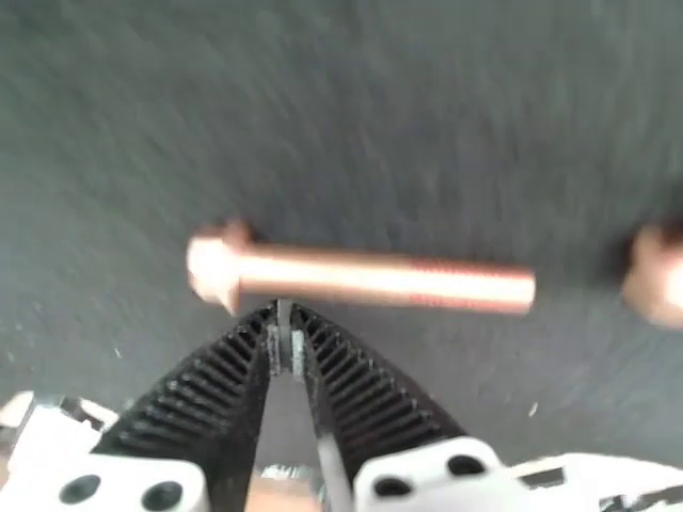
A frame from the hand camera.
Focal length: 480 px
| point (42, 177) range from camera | 12 centimetres |
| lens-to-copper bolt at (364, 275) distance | 12 centimetres |
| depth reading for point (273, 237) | 12 centimetres |
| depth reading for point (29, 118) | 11 centimetres |
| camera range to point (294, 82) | 9 centimetres |
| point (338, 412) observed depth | 9 centimetres |
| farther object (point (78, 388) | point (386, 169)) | point (78, 388) |
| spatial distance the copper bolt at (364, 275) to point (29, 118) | 9 centimetres |
